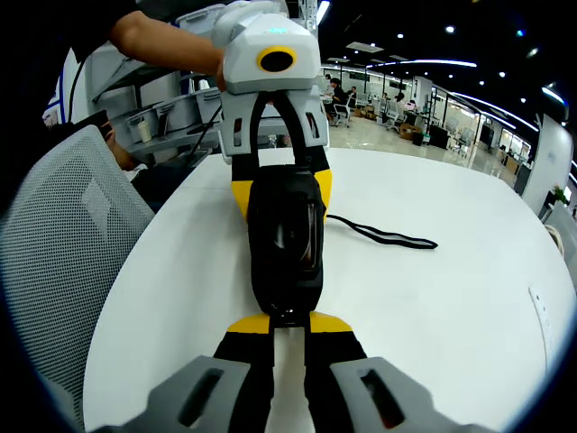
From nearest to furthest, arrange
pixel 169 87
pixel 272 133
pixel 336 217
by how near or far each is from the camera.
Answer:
pixel 336 217 < pixel 272 133 < pixel 169 87

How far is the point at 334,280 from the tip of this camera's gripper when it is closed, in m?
0.050

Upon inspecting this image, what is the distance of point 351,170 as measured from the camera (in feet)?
1.102

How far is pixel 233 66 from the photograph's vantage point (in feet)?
0.343

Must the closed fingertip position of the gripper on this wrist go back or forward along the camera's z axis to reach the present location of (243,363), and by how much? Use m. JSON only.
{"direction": "back", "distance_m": 0.071}

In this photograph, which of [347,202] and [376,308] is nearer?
[376,308]

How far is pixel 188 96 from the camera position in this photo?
897 millimetres

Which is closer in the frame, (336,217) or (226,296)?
(226,296)

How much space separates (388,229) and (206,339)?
0.726ft

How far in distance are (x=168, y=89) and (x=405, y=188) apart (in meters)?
2.538

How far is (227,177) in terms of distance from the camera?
320 millimetres

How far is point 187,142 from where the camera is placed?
824 millimetres

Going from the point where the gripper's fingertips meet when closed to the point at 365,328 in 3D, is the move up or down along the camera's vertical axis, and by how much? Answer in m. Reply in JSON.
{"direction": "down", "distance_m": 0.020}

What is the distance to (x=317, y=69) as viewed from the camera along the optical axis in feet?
0.377

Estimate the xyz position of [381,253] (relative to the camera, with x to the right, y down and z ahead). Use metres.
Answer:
(0.094, 0.032, 0.181)

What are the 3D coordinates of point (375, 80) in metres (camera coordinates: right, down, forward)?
(2.665, -4.522, 4.366)

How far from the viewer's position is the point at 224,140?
14.6cm

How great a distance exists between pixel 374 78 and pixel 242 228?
674.0 cm

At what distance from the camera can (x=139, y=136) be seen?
920mm

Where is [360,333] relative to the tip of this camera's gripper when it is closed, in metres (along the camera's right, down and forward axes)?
(0.048, 0.022, -0.005)

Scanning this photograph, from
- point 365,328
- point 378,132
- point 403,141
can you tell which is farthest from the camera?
point 378,132

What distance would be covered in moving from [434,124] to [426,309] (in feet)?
17.837

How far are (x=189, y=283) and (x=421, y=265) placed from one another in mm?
235

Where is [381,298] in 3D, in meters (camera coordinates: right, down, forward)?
(0.078, 0.065, 0.143)

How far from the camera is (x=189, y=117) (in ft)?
3.261

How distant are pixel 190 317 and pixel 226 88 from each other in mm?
199

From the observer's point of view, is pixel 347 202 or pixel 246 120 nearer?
pixel 246 120
